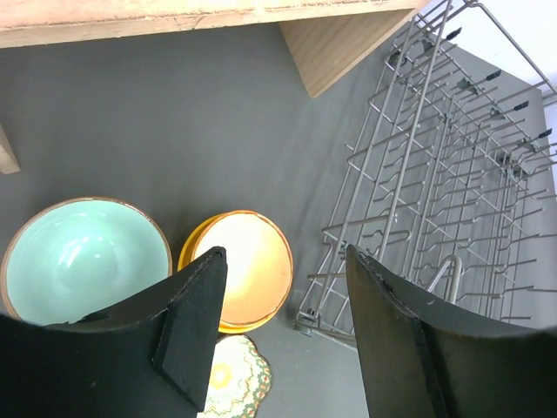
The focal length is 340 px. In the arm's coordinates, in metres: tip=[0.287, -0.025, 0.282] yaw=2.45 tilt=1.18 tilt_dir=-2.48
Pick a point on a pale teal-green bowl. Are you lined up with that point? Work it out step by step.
Pale teal-green bowl: at (88, 252)
Where the gripper would land, going straight down: (178, 280)
Gap right in the picture ≈ -0.090 m
Gap up in the picture ≈ 0.021 m
Picture right, in the arm's axes = (cos(yaw), sin(yaw)) = (cos(2.45), sin(2.45)) = (-0.770, 0.638)
Picture up, in the arm's axes = (-sin(yaw), cos(yaw)) = (-0.638, -0.770)
Move = gap right × picture right + gap up × picture up = -0.090 × (-0.770, 0.638) + 0.021 × (-0.638, -0.770) = (0.056, -0.074) m
Target = tip + move = (0.287, -0.025) + (0.056, -0.074) = (0.343, -0.099) m
Length of the move = √(0.056² + (-0.074)²) = 0.093 m
Lined up (within 0.02 m)? 0.093 ≥ 0.02, so no
